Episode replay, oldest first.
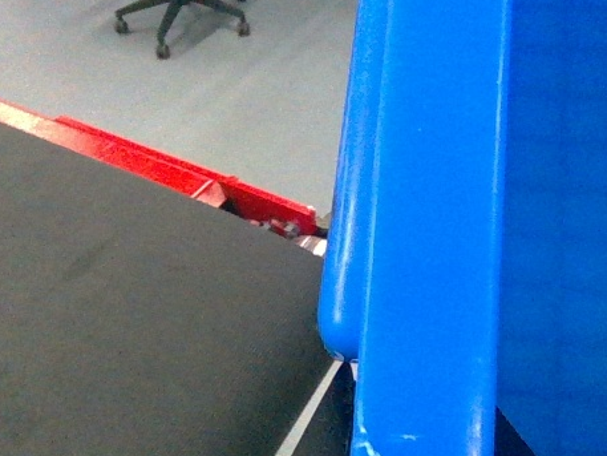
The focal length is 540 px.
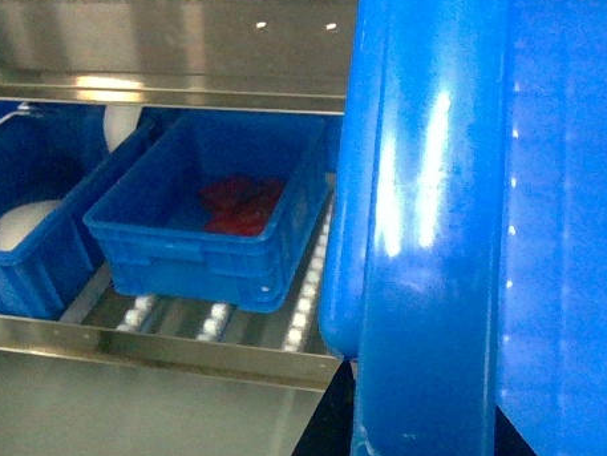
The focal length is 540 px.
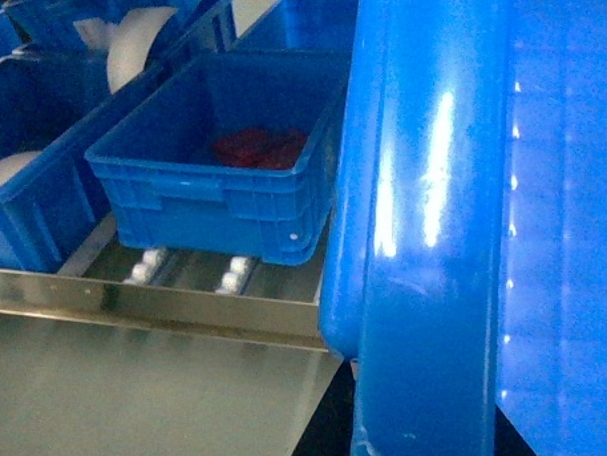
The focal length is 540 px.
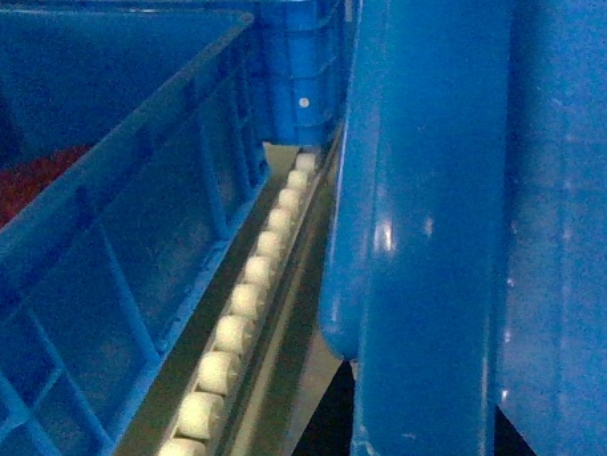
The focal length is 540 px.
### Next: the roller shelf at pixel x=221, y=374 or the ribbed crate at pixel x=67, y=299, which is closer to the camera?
It's the ribbed crate.

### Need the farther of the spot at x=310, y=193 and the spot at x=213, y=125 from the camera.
The spot at x=310, y=193, I'd say.

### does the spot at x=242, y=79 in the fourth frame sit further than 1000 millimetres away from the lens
no

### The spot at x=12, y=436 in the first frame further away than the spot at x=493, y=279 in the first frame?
yes

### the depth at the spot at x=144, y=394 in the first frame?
364 millimetres or so.

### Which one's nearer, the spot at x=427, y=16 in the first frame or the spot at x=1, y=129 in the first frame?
The nearer one is the spot at x=427, y=16 in the first frame.

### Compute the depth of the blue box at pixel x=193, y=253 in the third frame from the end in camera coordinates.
877 millimetres, roughly.

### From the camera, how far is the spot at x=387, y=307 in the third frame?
Around 64 millimetres.

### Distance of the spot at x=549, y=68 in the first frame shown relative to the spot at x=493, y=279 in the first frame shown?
I get 203 millimetres.

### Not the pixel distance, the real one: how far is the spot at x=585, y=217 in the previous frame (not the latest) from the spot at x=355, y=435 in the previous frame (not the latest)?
189 millimetres or so.

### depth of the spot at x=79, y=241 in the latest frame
290 millimetres or so.

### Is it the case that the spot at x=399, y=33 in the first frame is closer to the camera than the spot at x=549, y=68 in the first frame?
yes

